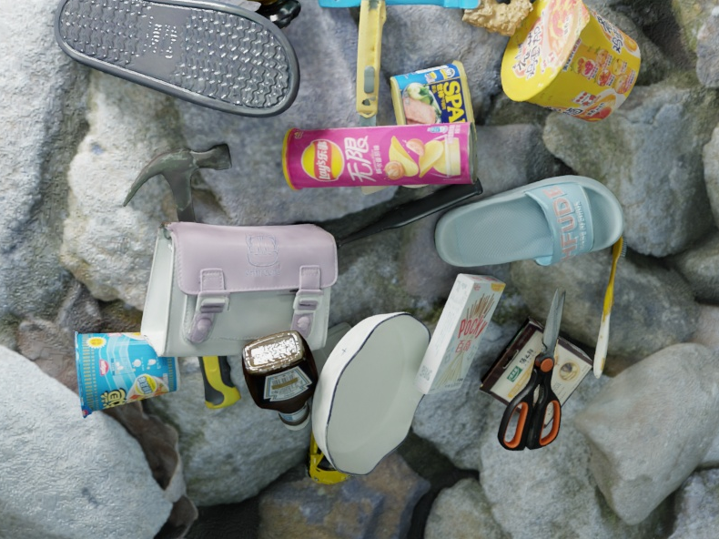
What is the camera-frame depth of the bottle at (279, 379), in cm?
97.2
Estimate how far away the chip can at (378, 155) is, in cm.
93.4
